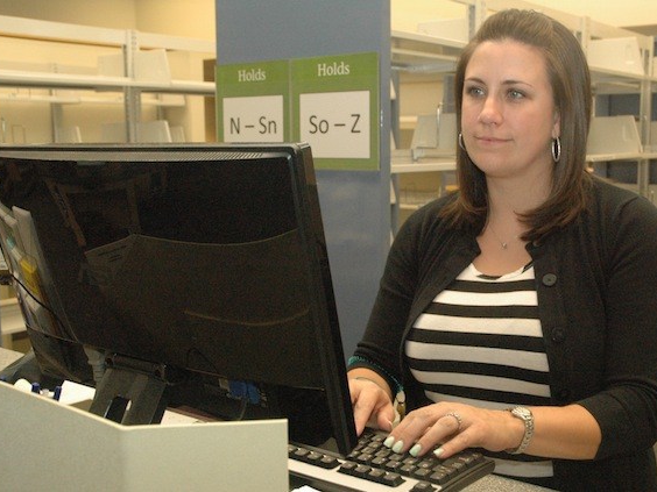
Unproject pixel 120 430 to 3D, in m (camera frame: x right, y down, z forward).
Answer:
(-0.15, 0.13, 0.56)

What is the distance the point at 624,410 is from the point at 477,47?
0.64m

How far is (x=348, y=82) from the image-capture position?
229cm

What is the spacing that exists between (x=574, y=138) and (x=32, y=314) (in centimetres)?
92

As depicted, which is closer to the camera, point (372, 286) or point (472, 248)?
point (472, 248)

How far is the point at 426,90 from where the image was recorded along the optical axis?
19.9ft

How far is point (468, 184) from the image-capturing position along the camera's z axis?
1.50m

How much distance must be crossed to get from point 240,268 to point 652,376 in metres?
0.72

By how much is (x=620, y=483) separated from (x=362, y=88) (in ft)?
4.34

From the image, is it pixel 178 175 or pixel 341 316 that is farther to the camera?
pixel 341 316

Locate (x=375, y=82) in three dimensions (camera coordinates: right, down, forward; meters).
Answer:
(0.13, -0.46, 2.22)

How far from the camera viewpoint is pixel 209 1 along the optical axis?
7595 mm

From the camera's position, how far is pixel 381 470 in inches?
35.8

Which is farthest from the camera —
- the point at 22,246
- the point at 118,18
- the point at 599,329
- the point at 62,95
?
the point at 118,18

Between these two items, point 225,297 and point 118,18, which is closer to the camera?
point 225,297

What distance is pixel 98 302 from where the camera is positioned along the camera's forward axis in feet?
3.06

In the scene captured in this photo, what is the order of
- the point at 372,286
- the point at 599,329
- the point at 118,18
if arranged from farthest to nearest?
the point at 118,18
the point at 372,286
the point at 599,329

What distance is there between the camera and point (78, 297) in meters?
0.96

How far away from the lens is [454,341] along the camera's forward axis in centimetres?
139

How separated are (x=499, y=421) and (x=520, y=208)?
0.49 metres

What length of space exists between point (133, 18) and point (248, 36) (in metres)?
6.00

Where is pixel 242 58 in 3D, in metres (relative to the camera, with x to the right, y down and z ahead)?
(-0.28, -0.62, 2.62)

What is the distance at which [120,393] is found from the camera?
0.95 meters
